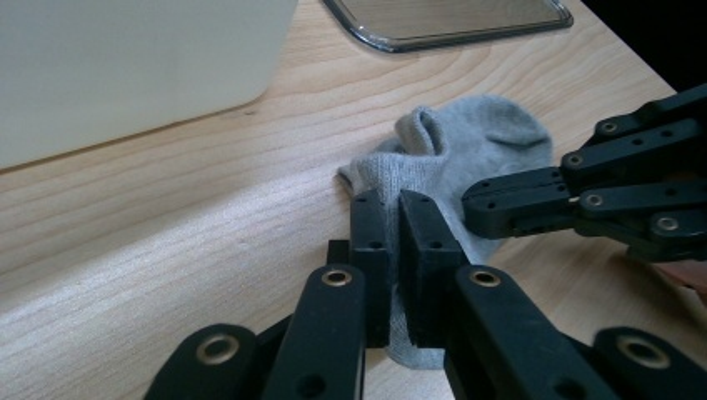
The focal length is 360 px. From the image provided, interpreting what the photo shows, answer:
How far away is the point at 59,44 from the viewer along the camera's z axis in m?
0.088

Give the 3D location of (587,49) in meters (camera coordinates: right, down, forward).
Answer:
(0.239, -0.155, 0.366)

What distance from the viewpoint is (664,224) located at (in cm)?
12.4

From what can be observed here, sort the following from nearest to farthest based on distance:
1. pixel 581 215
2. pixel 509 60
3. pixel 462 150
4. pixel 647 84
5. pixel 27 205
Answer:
pixel 27 205 → pixel 581 215 → pixel 462 150 → pixel 509 60 → pixel 647 84

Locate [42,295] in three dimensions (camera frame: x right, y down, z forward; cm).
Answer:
(-9.2, 2.8, 10.7)

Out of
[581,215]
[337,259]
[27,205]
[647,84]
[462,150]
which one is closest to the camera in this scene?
[337,259]

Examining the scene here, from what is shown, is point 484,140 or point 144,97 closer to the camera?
point 144,97

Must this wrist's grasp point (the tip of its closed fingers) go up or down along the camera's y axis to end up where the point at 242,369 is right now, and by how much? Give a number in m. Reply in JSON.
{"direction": "down", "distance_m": 0.017}

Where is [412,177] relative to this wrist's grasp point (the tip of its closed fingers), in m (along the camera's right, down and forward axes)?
(0.013, -0.016, 0.028)

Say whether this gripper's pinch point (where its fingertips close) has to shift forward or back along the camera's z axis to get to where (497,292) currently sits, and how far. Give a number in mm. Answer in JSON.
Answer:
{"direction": "back", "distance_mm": 49}

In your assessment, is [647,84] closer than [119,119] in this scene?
No

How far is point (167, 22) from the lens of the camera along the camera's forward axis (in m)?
0.102

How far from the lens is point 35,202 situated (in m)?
0.117

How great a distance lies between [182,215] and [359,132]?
9.5 cm

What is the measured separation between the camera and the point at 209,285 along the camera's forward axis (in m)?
0.125

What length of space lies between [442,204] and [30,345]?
151mm

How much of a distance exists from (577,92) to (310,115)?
9.97 inches

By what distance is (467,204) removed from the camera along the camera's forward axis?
0.155 metres

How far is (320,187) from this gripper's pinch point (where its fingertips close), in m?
0.056

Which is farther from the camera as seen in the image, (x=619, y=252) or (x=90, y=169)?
(x=619, y=252)

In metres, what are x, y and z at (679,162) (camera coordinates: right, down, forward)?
(0.131, -0.015, 0.144)

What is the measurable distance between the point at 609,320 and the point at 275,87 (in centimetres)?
21.2

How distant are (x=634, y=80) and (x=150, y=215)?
458 mm

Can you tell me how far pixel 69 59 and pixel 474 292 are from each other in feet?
0.371

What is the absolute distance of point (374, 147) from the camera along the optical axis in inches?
7.33

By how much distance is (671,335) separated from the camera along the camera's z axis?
7.94 inches

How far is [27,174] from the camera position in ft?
0.395
